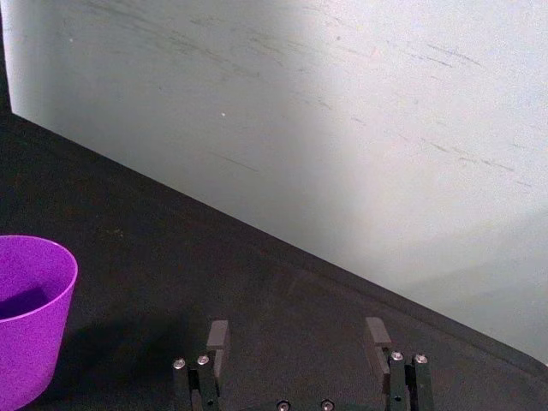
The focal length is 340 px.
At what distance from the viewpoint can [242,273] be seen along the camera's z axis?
13.87 inches

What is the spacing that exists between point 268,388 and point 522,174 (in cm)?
56.6

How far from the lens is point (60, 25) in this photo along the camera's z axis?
755 mm

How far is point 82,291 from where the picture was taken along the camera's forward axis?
0.913ft

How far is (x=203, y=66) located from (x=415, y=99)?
1.359 ft

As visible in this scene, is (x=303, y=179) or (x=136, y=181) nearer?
(x=136, y=181)

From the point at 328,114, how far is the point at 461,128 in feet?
0.764

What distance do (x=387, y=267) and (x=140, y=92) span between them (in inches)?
26.15

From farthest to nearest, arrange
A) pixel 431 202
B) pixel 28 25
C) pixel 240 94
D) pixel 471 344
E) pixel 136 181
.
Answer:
1. pixel 28 25
2. pixel 240 94
3. pixel 431 202
4. pixel 136 181
5. pixel 471 344

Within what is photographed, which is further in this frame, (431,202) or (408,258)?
(408,258)

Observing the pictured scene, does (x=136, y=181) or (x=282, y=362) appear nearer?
(x=282, y=362)

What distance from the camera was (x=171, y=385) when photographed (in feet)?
0.780

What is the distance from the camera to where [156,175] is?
0.819 meters

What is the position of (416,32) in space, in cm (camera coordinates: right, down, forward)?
(23.5, -28.4, 54.8)

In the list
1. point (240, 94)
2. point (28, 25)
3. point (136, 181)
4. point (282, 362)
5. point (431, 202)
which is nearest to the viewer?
point (282, 362)

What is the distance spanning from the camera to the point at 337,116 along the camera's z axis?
63.6cm

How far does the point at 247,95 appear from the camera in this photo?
676mm

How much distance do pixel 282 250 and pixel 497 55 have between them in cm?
46.2

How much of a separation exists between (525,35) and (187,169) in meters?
0.667

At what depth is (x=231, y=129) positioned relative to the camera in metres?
0.713

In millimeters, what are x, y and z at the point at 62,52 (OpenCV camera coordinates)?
(-493, -358, 779)

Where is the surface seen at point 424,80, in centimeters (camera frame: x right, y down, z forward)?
(25.6, -21.4, 56.9)

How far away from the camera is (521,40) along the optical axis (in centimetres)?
50.8
